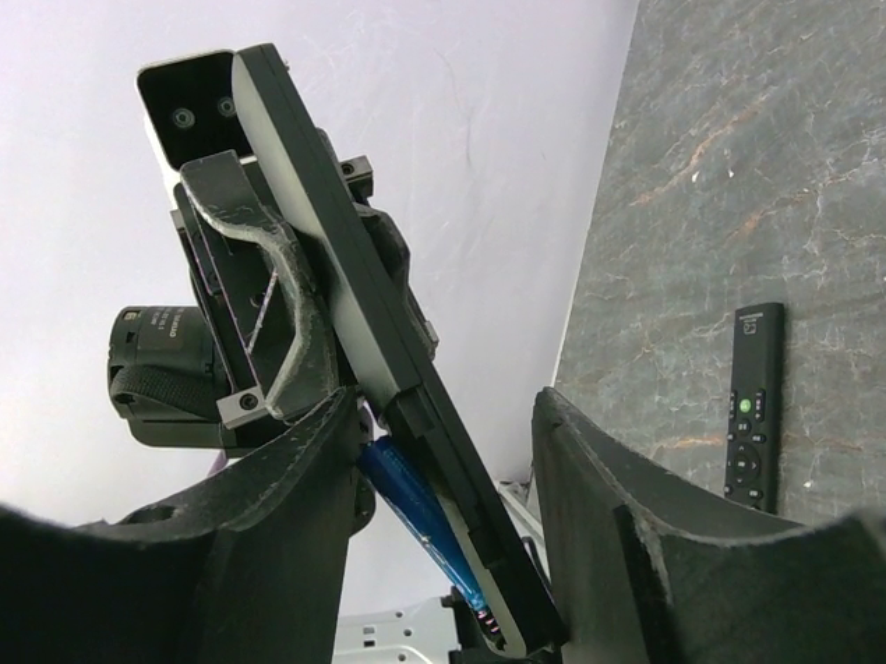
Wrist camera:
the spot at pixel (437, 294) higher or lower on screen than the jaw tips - higher
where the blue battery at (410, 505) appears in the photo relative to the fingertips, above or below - below
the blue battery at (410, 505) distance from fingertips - 2.8 centimetres
